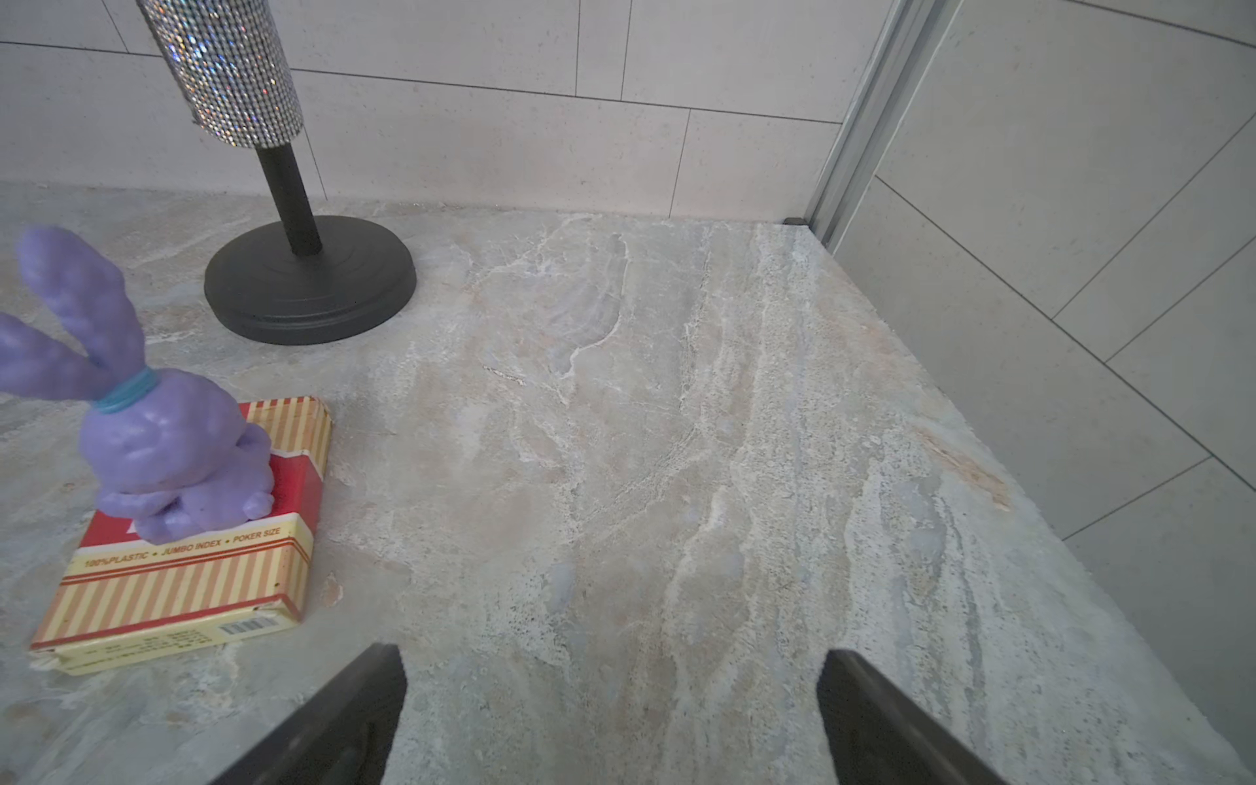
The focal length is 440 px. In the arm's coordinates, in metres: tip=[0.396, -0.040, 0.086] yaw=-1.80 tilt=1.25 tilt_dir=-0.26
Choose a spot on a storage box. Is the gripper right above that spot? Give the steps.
Storage box: pixel (146, 600)
Where the gripper would land: (596, 737)
Error right in the image ≈ -0.155 m
Error up in the image ≈ 0.029 m
Image right, in the arm's axes = (cos(yaw), sin(yaw)) = (cos(-1.80), sin(-1.80)) = (-0.227, -0.974)
Image up, in the arm's axes = (-sin(yaw), cos(yaw)) = (0.974, -0.227)
Move = error right · image right + error up · image up = -0.155 · (-0.227, -0.974) + 0.029 · (0.974, -0.227) = (0.063, 0.144) m
Target = tip + move = (0.396, -0.040) + (0.063, 0.144) = (0.459, 0.104) m
Distance to move = √(0.063² + 0.144²) = 0.157 m
Lined up (within 0.02 m)? 0.157 ≥ 0.02, so no
